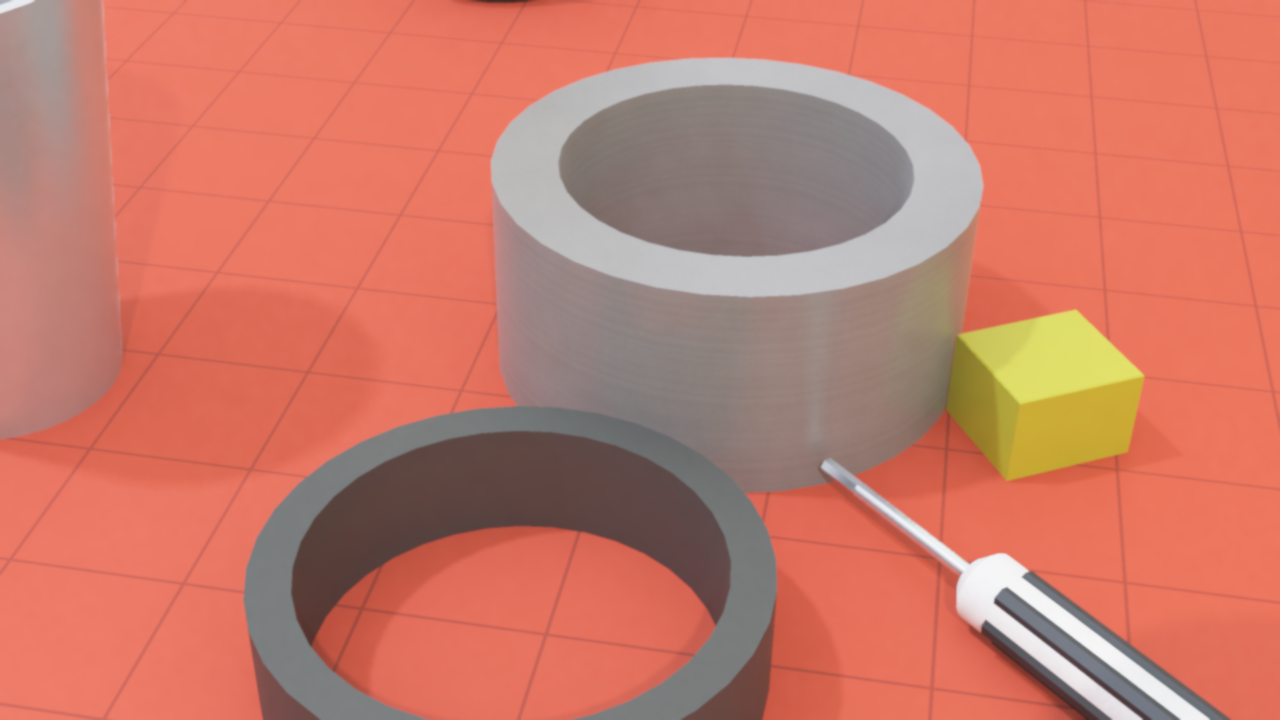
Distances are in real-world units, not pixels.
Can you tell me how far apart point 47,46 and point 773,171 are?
169 mm

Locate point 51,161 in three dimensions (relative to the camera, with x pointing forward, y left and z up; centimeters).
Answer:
(33.5, 11.4, 3.8)

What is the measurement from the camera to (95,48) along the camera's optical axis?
33.8cm

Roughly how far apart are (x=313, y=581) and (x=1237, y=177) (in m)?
0.283

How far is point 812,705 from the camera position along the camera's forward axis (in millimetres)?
307

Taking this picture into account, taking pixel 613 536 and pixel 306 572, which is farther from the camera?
pixel 613 536

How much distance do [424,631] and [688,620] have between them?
49 millimetres

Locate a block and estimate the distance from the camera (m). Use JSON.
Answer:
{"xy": [1043, 394], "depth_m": 0.349}

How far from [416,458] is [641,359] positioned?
48 mm

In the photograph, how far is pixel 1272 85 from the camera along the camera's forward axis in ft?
1.685

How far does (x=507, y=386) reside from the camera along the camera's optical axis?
1.252 feet

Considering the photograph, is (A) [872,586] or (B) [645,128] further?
(B) [645,128]

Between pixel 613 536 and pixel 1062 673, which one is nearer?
pixel 1062 673

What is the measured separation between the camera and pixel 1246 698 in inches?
12.18

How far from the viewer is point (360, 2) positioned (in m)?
0.554

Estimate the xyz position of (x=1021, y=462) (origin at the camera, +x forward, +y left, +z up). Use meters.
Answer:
(0.357, -0.079, -0.021)

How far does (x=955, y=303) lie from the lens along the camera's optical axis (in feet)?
1.178

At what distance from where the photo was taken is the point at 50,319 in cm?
35.4
